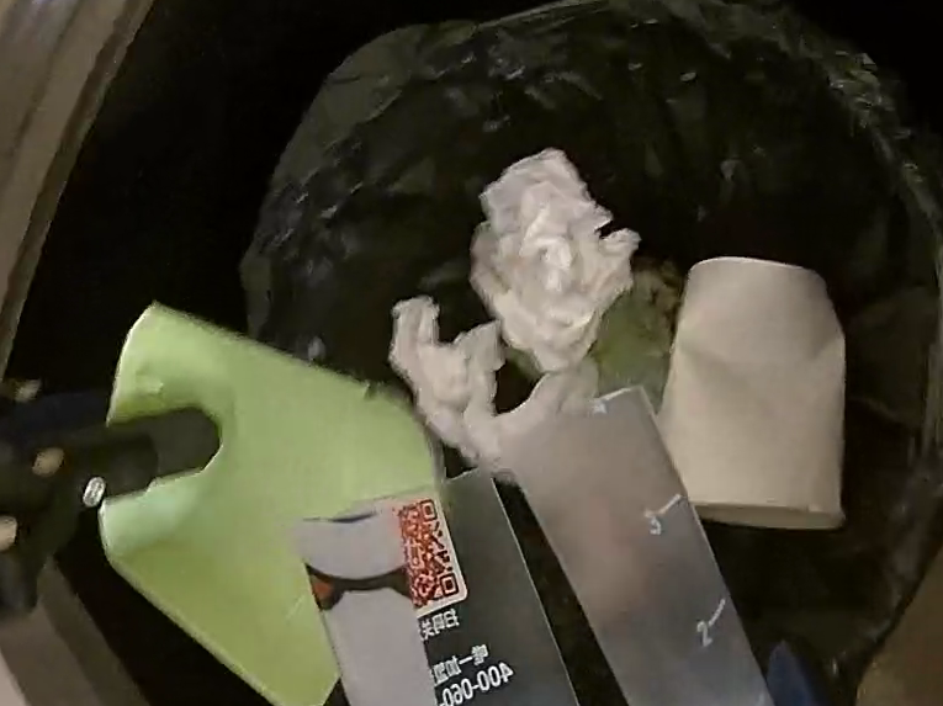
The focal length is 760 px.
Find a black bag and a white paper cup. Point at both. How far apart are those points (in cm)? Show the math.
Black bag: pixel (715, 118), depth ≈ 22.9 cm
White paper cup: pixel (750, 419), depth ≈ 23.9 cm
Gap across the image ≈ 10.1 cm
Depth gap = 23.9 - 22.9 = 1.0 cm
Straight-line distance = sqrt(gap across the image^2 + depth gap^2) = sqrt(10.1^2 + 1.0^2) = 10.1 cm
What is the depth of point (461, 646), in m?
0.101
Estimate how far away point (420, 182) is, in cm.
27.8
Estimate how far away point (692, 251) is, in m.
0.287
